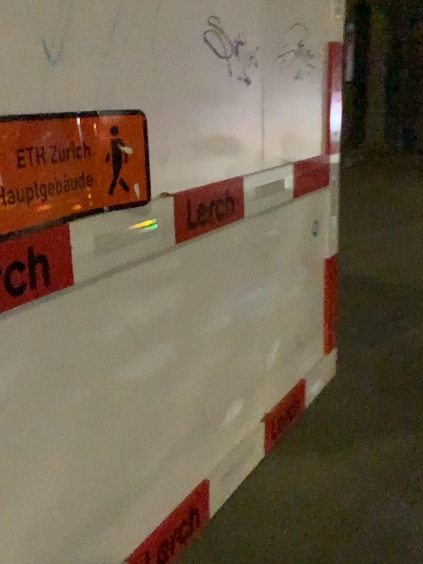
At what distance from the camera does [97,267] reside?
1.91 metres

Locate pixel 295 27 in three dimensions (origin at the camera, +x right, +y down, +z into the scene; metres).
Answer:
(0.34, -1.04, 3.03)

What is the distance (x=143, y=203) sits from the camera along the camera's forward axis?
1.98 meters

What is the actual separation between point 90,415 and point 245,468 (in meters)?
1.08

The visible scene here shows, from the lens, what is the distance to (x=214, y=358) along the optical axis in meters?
2.59

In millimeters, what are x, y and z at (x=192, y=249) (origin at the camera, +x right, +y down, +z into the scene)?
(-59, -104, 2377)

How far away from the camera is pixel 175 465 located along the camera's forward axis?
236 centimetres

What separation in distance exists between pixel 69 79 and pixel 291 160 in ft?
5.10

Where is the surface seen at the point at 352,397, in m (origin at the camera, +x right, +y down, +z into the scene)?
(0.67, 0.55, 3.57)

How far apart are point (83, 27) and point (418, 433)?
88.3 inches

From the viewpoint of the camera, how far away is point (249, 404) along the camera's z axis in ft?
9.49

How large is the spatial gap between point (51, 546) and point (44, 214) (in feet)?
2.64

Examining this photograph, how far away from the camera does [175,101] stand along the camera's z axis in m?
2.18

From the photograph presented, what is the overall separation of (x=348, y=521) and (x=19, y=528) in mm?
1258

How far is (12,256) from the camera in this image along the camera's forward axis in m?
1.58

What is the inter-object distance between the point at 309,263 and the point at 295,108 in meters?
0.73

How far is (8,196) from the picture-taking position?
5.08 feet

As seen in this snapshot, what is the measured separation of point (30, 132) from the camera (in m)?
1.59
